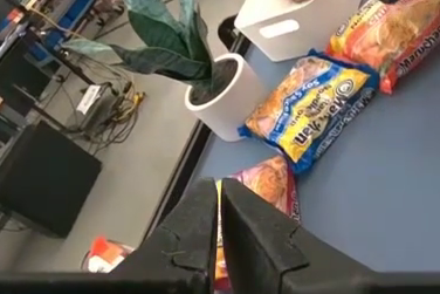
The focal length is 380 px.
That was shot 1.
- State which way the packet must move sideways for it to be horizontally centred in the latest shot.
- Left
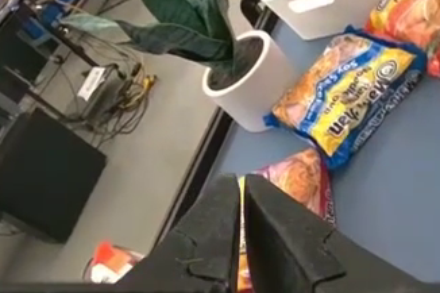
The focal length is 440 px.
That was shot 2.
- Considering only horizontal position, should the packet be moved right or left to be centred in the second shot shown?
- Left
